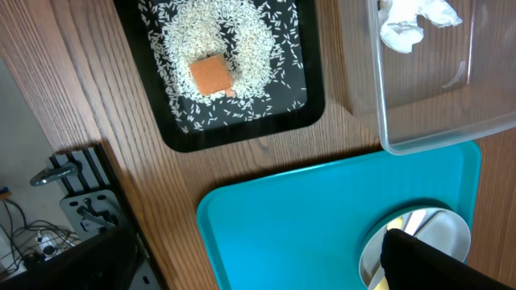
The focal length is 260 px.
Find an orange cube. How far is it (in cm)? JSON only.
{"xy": [212, 76], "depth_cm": 28.2}
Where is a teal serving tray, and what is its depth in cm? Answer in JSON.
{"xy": [285, 222], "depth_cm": 39.4}
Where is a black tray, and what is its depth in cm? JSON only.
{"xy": [197, 140], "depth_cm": 32.5}
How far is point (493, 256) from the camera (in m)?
0.47
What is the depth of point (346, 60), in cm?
31.7
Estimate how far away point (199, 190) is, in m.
0.36
